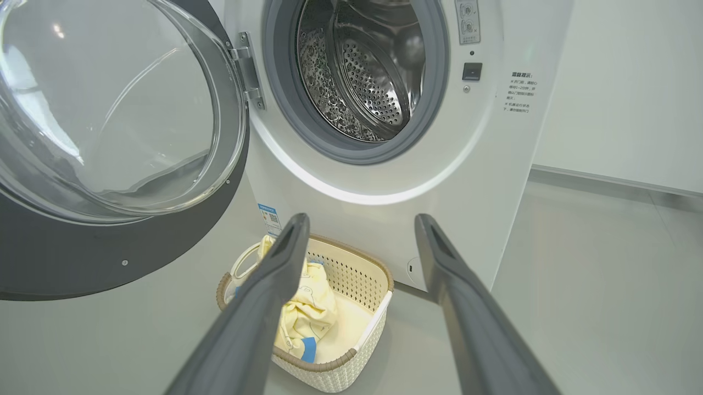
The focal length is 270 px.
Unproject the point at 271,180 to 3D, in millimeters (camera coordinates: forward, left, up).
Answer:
(609, 178, 83)

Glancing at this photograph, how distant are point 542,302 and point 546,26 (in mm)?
531

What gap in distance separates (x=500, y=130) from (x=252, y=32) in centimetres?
43.7

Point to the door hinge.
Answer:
[247,71]

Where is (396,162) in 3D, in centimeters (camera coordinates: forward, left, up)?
(45.8, -7.9, 9.2)

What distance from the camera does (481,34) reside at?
0.312 meters

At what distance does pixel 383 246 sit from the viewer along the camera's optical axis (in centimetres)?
55.2

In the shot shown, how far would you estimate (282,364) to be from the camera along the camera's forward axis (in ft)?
1.438

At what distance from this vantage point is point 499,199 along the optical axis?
0.391 meters

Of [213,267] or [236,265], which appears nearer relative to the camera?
[236,265]

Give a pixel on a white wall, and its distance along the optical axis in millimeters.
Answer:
(631, 83), 673 millimeters

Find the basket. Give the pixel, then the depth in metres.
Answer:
[379,274], 0.499 metres

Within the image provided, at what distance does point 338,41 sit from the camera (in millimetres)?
745

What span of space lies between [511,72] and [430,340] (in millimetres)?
462

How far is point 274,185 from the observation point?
0.611m

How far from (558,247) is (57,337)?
123.1cm

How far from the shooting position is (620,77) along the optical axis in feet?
2.230

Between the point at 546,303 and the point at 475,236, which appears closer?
the point at 475,236

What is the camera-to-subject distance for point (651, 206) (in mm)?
805

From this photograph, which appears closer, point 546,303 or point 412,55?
point 546,303
